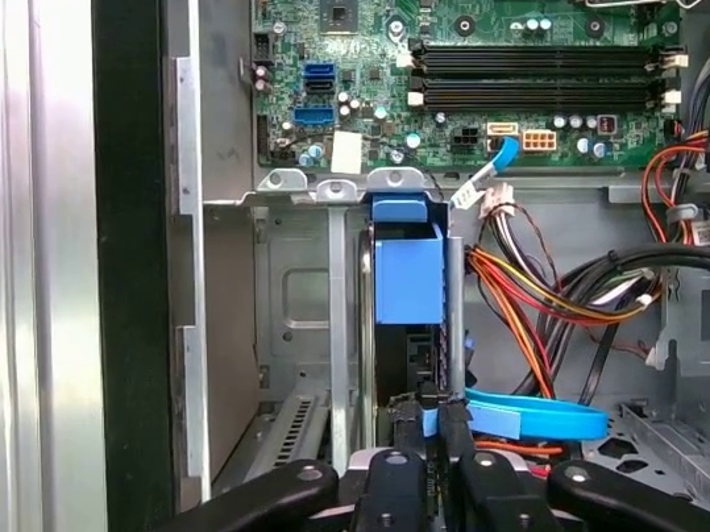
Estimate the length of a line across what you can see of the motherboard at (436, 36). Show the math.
Real span ≈ 24.4 cm
Edge pixels: (253, 36), (679, 36)
Apparent span = 679 - 253 = 426 px
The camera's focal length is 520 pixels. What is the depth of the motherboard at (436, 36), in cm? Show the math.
Depth = focal length * real span / apparent span = 520 * 24.4 / 426 = 29.8 cm
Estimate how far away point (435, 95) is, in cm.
29.2
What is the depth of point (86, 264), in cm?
31.6
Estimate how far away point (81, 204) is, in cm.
31.5
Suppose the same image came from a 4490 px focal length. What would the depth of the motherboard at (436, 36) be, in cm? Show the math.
Depth = focal length * real span / apparent span = 4490 * 24.4 / 426 = 257.2 cm
